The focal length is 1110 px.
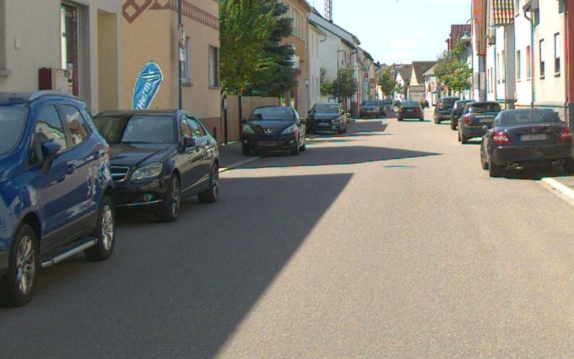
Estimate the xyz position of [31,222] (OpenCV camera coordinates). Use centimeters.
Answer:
(-206, 32, 946)

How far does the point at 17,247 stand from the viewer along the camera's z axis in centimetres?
888

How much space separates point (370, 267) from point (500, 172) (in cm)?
1230

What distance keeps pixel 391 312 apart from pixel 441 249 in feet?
11.0

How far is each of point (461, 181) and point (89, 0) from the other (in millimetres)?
7941

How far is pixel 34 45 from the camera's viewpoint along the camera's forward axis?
61.6 ft

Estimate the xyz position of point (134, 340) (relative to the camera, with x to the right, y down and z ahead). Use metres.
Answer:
(-1.00, 1.00, 7.63)

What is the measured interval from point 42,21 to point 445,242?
31.8 ft

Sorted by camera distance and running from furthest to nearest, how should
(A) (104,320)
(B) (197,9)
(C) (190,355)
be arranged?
(B) (197,9), (A) (104,320), (C) (190,355)

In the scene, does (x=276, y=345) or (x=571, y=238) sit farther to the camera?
(x=571, y=238)

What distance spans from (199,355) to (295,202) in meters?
10.3

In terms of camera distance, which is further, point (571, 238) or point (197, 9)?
point (197, 9)

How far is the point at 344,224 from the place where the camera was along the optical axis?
45.8 feet

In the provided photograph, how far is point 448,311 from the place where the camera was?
8.17m

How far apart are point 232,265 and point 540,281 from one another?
10.0 ft

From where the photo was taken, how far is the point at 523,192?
18075mm

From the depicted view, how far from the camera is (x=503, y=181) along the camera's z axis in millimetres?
20463

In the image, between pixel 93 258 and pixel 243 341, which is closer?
pixel 243 341

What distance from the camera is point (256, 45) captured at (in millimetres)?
44336

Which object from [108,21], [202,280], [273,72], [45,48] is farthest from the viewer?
[273,72]

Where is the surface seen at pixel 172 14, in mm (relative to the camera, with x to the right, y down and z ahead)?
(-2956, -4101, 29299)

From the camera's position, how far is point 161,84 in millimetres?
24736

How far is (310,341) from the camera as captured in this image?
7277 millimetres
